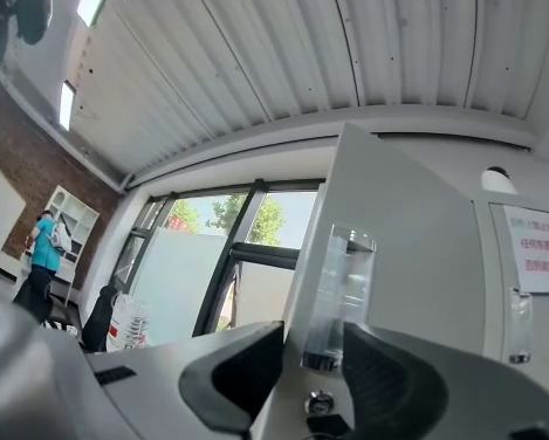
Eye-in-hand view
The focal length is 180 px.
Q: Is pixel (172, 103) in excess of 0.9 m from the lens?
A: yes
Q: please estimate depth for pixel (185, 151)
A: The estimated depth of pixel (185, 151) from the camera is 2.11 m.
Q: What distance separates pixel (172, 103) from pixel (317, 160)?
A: Measured point to point, pixel (172, 103) and pixel (317, 160) are 1.54 m apart.
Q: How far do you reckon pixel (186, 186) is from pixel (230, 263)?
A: The estimated distance from pixel (230, 263) to pixel (186, 186) is 1.48 m.
